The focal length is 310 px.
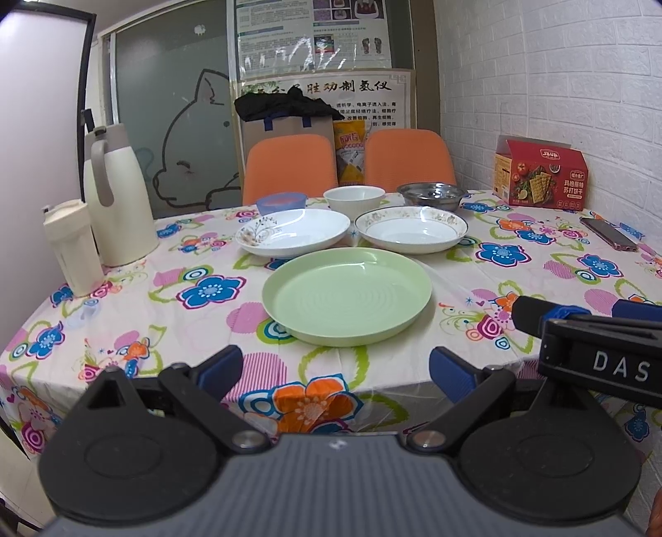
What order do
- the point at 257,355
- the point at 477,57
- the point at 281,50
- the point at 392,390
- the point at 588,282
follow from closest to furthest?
the point at 392,390, the point at 257,355, the point at 588,282, the point at 477,57, the point at 281,50

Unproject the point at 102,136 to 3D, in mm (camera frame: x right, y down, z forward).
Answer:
(-412, -237, 370)

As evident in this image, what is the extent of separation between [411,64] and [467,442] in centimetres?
174.1

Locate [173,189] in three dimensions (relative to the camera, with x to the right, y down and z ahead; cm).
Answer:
(-99.6, -50.2, 158.2)

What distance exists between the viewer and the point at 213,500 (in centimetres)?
3.9

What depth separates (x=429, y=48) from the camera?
127.0 cm

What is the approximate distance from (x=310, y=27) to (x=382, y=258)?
150.6 cm

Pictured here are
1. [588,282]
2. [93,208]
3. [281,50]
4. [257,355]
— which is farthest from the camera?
[281,50]

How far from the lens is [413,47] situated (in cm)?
127.0

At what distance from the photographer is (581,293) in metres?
0.30

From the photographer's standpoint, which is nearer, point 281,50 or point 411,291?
point 411,291

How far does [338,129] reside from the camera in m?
1.42

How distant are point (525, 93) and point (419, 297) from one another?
0.90 m

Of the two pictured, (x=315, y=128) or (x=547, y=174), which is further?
(x=315, y=128)

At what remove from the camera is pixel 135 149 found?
142.8 centimetres

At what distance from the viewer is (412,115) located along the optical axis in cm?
147.0

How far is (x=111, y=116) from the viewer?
1297 millimetres

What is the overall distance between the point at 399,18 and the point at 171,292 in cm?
168.7

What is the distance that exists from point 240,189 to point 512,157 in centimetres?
144.3

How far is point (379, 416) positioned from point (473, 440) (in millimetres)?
192

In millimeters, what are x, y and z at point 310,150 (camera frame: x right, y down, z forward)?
(-119, -462, 1085)

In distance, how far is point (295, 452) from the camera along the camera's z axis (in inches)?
2.17
